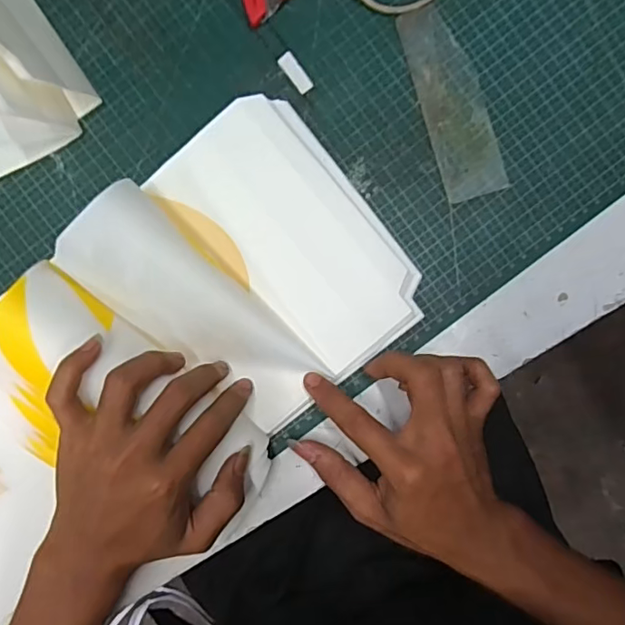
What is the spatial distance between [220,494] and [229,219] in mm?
173

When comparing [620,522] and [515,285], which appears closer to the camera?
[515,285]

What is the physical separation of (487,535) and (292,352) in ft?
0.548

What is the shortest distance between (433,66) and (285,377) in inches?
8.87

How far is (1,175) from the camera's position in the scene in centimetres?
36.0

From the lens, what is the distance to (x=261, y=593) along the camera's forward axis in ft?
1.399

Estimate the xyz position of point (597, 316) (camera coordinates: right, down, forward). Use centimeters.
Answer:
(19.2, 0.5, 36.5)

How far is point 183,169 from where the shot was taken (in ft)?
1.154

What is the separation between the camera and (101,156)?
0.367 meters

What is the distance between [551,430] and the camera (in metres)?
1.034

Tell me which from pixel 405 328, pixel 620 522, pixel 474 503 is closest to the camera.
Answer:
pixel 474 503

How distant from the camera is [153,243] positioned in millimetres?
317

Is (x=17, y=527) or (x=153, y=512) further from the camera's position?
(x=17, y=527)

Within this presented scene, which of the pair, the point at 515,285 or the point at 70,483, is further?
the point at 515,285

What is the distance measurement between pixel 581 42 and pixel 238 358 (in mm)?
305

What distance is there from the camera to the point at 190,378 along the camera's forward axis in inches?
11.94

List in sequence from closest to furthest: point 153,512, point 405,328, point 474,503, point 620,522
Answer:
1. point 153,512
2. point 474,503
3. point 405,328
4. point 620,522

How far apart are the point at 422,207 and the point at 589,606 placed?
0.281 meters

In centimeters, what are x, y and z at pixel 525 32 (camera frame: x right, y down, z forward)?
(13.9, -18.0, 37.6)

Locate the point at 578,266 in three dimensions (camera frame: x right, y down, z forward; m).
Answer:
(0.179, -0.029, 0.369)

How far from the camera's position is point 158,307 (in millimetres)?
330

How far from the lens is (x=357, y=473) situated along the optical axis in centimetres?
34.3

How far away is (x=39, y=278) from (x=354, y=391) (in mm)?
205
